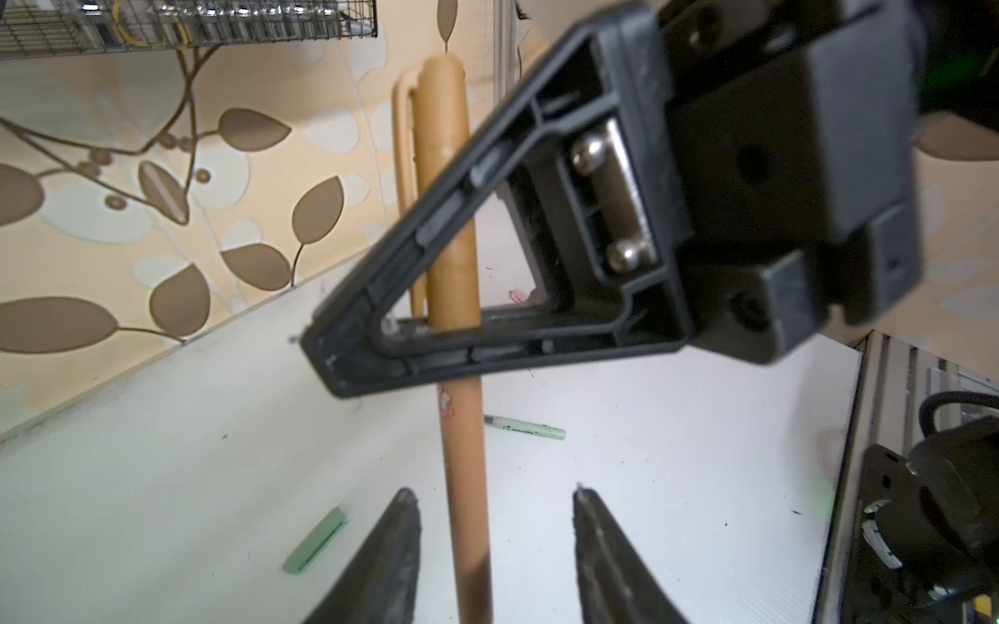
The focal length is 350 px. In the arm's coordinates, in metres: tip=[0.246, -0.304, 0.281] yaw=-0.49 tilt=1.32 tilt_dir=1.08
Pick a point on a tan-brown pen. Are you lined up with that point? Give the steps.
Tan-brown pen: at (459, 454)
Where the gripper would land if lowered vertically: (496, 512)
Offset right in the image ≈ -0.010 m
Offset up in the image ≈ 0.007 m
Image right, in the arm's axes = (cos(yaw), sin(yaw)) = (cos(-0.49), sin(-0.49)) = (0.882, -0.471)
Image up, in the arm's axes = (-sin(yaw), cos(yaw)) = (0.471, 0.882)
Move = offset right · image right + offset up · image up = -0.010 · (0.882, -0.471) + 0.007 · (0.471, 0.882) = (-0.006, 0.011) m
Target = tip + move = (0.246, -0.304) + (-0.006, 0.011) = (0.240, -0.293) m
Distance to move = √((-0.006)² + 0.011²) = 0.013 m
Lined up (within 0.02 m)? 0.013 < 0.02, so yes
